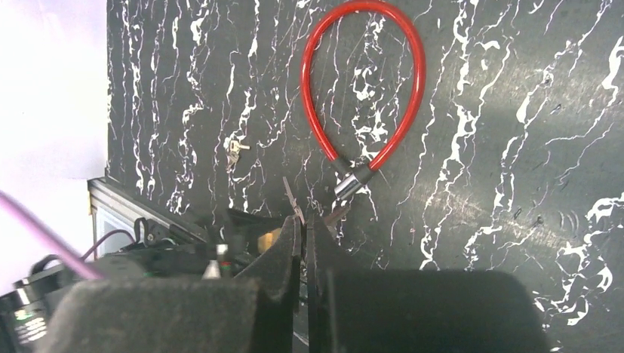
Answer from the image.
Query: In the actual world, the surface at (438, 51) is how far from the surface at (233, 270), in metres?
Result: 0.332
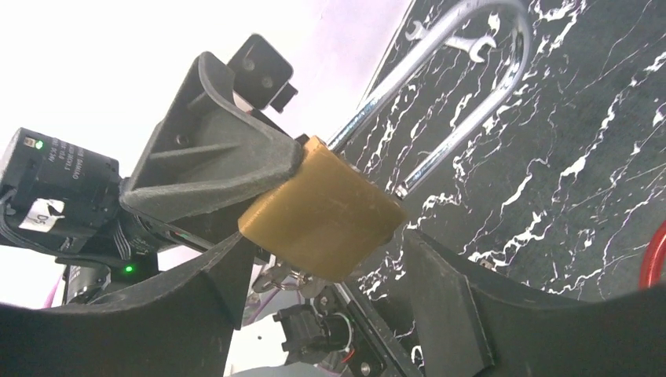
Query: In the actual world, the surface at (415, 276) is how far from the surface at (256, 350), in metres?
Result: 0.438
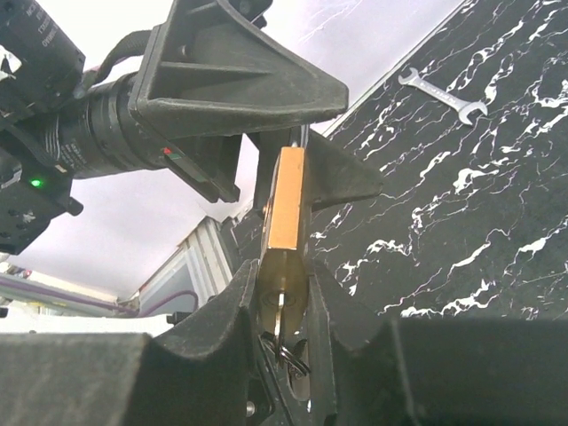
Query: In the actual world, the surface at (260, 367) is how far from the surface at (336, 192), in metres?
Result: 0.446
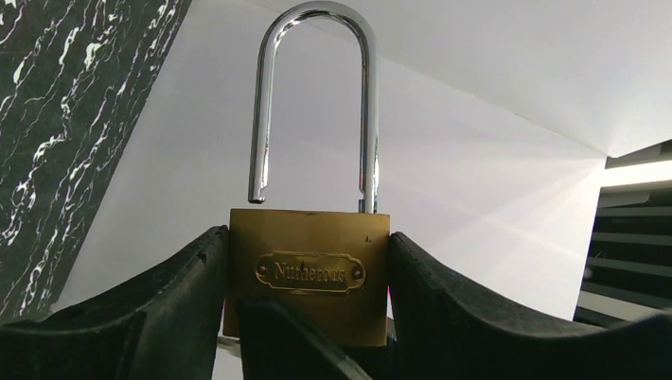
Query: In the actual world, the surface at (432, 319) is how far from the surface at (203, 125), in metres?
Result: 0.811
